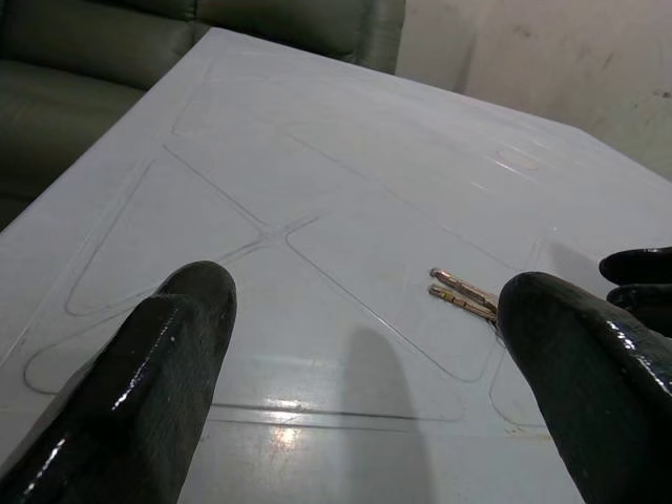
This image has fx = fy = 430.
Is the camera closer to pixel x=222, y=423 than to the loose keys at x=463, y=291? Answer yes or no.
=> Yes
Is the camera closer to pixel x=489, y=354 than to pixel x=470, y=258? Answer yes or no.
=> Yes
Is the camera closer to pixel x=396, y=359 than to pixel x=232, y=320? Answer yes or no.
=> No
Is the camera closer to pixel x=211, y=378 than to pixel x=286, y=168? Answer yes or no.
=> Yes
Estimate the distance that separates the loose keys at x=463, y=291 and pixel x=211, y=378. Give it in millimeters.
=> 148 mm
From pixel x=232, y=320, how far is pixel x=222, y=423 (millimeters)?
=> 36 mm
need distance pixel x=286, y=168 to pixel x=470, y=258
Give it in millimeters.
=> 128 mm
